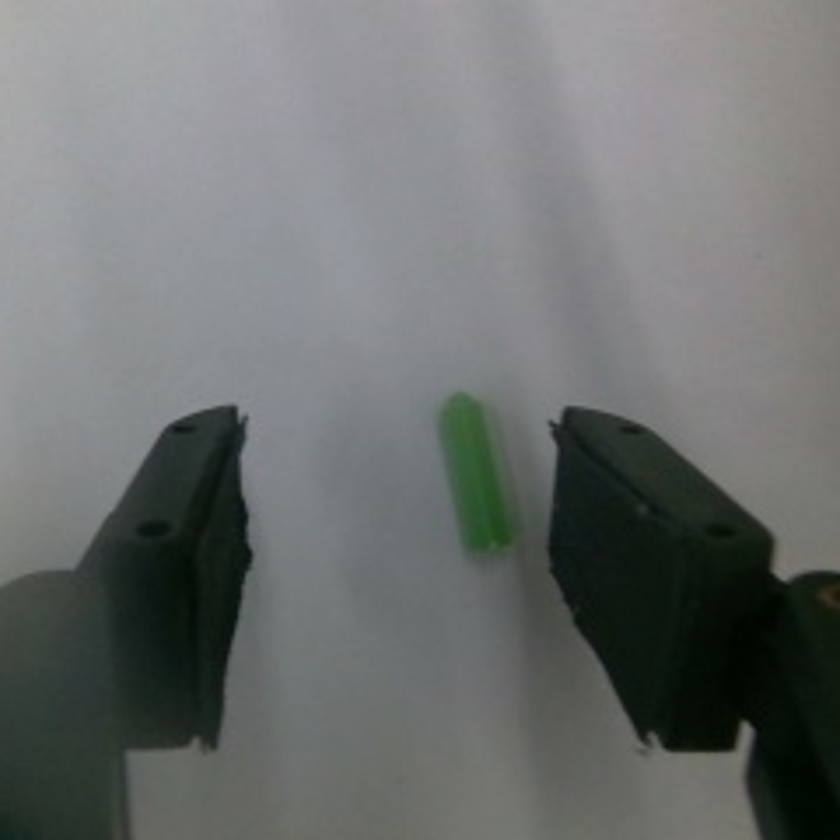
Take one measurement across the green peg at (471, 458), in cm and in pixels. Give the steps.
Actual size ≈ 2.6 cm
Opposite edges: (457, 392), (492, 553)
Size in pixels = √((492 − 457)² + (553 − 392)²) = 165 px
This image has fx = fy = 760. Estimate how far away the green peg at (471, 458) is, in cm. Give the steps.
Depth = focal length × actual size ÷ size in pixels = 760 × 2.6 ÷ 165 = 12.0 cm
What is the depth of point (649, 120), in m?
0.123
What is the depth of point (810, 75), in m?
0.121
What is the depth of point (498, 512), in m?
0.120
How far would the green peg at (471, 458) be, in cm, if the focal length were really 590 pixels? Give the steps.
Depth = focal length × actual size ÷ size in pixels = 590 × 2.6 ÷ 165 = 9.3 cm
